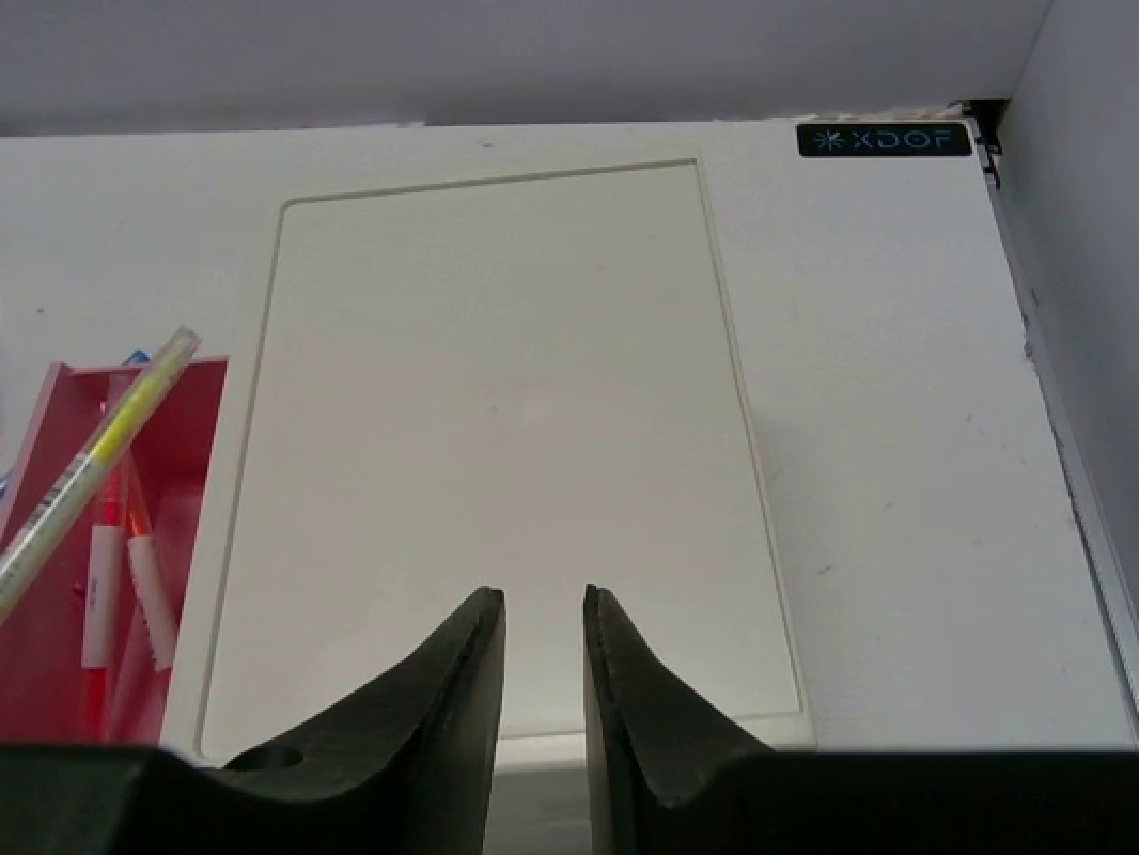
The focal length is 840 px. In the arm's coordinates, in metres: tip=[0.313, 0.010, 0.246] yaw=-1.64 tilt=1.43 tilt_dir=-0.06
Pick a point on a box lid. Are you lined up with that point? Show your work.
Box lid: pixel (492, 420)
Where the gripper would land if lowered straight down: (574, 729)
Offset right in the picture ≈ -0.026 m
Offset up in the picture ≈ 0.097 m
Picture right, in the arm's axes = (cos(yaw), sin(yaw)) = (cos(-1.64), sin(-1.64)) = (-0.069, -0.998)
Picture up, in the arm's axes = (-sin(yaw), cos(yaw)) = (0.998, -0.069)
Move = offset right * picture right + offset up * picture up = -0.026 * (-0.069, -0.998) + 0.097 * (0.998, -0.069) = (0.099, 0.019) m
New position = tip + move = (0.313, 0.010) + (0.099, 0.019) = (0.412, 0.029) m
Length of the move = sqrt(0.099^2 + 0.019^2) = 0.101 m
Lined up (within 0.02 m)? 0.101 >= 0.02, so no
